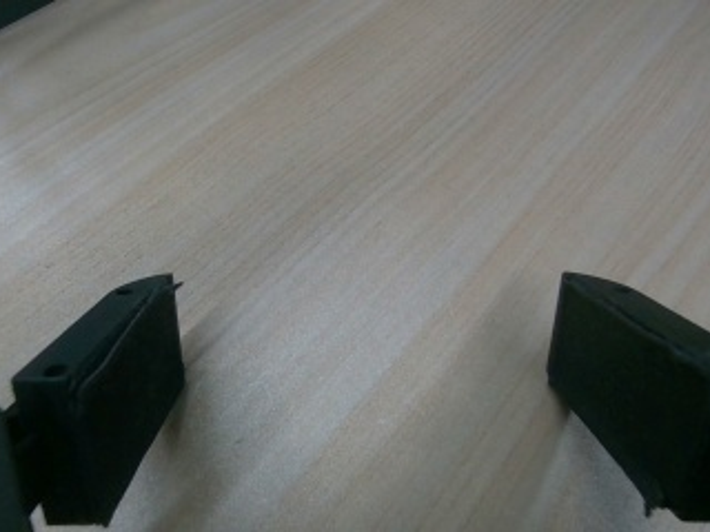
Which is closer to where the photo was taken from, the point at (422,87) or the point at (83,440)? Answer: the point at (83,440)
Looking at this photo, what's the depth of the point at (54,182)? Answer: 12.4 cm
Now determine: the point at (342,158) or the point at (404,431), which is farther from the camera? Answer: the point at (342,158)
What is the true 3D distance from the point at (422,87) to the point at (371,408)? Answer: 9.8 cm
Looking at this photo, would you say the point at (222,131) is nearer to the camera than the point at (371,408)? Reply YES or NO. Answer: NO
